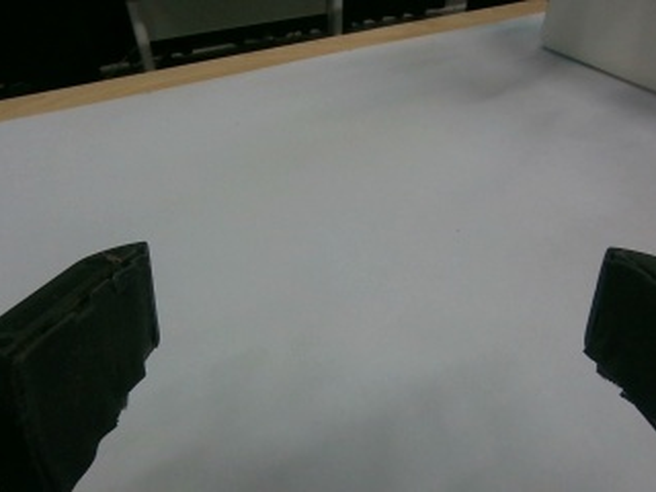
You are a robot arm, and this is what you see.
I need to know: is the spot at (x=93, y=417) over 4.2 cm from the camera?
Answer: yes
